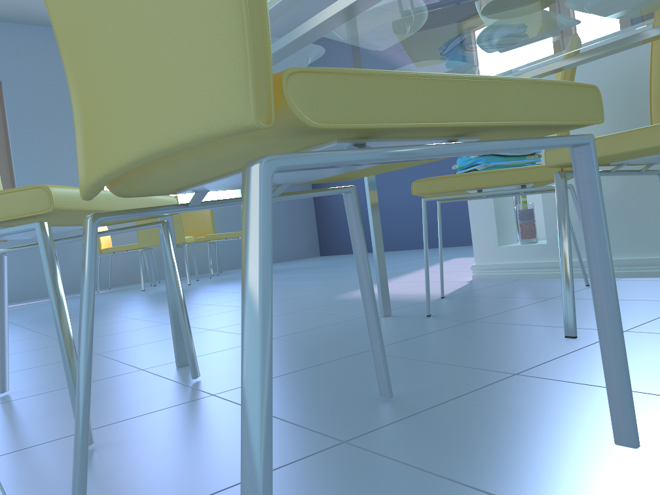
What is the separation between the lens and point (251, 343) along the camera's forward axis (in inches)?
13.4

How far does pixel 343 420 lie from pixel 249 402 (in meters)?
0.50

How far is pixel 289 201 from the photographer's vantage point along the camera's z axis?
6.91 meters

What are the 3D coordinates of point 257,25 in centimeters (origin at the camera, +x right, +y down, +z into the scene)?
(-4, -13, 35)

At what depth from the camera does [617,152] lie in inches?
40.0

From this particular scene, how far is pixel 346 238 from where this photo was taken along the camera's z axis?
6668 millimetres

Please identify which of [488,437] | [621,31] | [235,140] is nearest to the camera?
[235,140]

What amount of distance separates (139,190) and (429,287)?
112cm

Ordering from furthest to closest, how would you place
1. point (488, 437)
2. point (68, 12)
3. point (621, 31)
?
point (621, 31) → point (488, 437) → point (68, 12)

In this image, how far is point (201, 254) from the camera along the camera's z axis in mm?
6217

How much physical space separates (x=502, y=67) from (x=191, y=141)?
1.06 meters

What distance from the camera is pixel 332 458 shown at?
0.68 meters

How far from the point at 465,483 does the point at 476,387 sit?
1.09ft

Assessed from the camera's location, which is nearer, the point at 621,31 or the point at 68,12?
the point at 68,12

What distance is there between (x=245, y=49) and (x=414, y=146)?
5.6 inches

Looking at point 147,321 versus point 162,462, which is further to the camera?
point 147,321

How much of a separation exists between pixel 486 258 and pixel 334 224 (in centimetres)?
452

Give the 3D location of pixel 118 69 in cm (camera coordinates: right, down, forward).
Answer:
(-17, -14, 45)

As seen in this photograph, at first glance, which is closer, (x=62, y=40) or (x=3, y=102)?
(x=62, y=40)

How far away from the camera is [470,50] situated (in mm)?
1116

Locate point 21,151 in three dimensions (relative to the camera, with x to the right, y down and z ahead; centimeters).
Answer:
(-278, -87, 525)

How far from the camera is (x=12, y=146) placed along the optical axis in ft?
17.1

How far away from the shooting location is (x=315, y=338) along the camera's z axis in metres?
1.49
